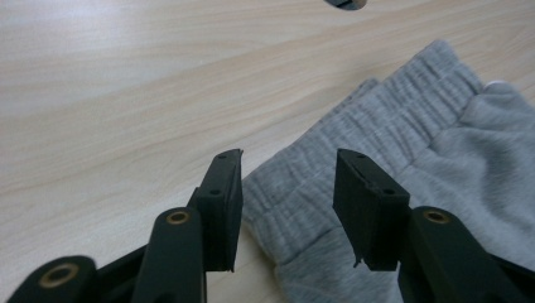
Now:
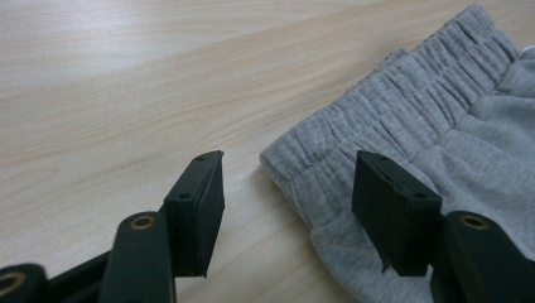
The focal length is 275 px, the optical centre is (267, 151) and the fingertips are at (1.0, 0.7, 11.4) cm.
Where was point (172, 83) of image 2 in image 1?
[148, 112]
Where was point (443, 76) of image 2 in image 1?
[407, 109]
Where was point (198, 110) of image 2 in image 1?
[173, 140]
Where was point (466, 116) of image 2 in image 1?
[424, 152]
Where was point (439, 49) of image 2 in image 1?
[404, 83]
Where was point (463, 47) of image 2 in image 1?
[427, 81]
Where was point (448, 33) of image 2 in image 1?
[412, 67]
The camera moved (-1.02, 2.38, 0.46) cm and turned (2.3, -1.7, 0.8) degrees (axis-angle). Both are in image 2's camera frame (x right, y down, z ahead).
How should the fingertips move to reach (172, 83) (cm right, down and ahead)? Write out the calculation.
In image 1: (148, 112)
Lens distortion: small
With the camera's turn undone = (148, 112) rotated by (-2.3, 1.7, -0.8) degrees = (158, 125)
Shift in y = 125 - 83 = 42 px
Pixels from centre = 125 - 151 = -26 px
Depth = (focal length * move down - pixels from centre * move ahead) / shift = (275 * 2.38 - (-26) * 0.46) / 42 = (654.5 - (-11.96)) / 42 = 666.46 / 42 = 15.9 cm
Right of the camera = (x - centre x) * depth / focal length = (172 - 267) * 15.9 / 275 = -5.5 cm
Down from the camera = (y - centre y) * depth / focal length = (83 - 151) * 15.9 / 275 = -3.9 cm
From the fingertips = (right, down, depth) - fingertips = (-5.5, -3.9, 15.9) - (1.0, 0.7, 11.4) = (-6.5, -4.6, 4.5) cm
If I closed now, would that point be between the fingertips? no
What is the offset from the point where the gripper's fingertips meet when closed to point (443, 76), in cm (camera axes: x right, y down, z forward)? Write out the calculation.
In image 1: (407, 109)
Lens distortion: small
With the camera's turn undone = (407, 109) rotated by (-2.3, 1.7, -0.8) degrees = (416, 118)
Shift in y = 118 - 76 = 42 px
Pixels from centre = 118 - 151 = -33 px
Depth = (focal length * move down - pixels from centre * move ahead) / shift = (275 * 2.38 - (-33) * 0.46) / 42 = (654.5 - (-15.18)) / 42 = 669.68 / 42 = 15.9 cm
Right of the camera = (x - centre x) * depth / focal length = (443 - 267) * 15.9 / 275 = 10.2 cm
Down from the camera = (y - centre y) * depth / focal length = (76 - 151) * 15.9 / 275 = -4.3 cm
From the fingertips = (right, down, depth) - fingertips = (10.2, -4.3, 15.9) - (1.0, 0.7, 11.4) = (9.2, -5.0, 4.5) cm
If I closed now, would that point be between the fingertips? no
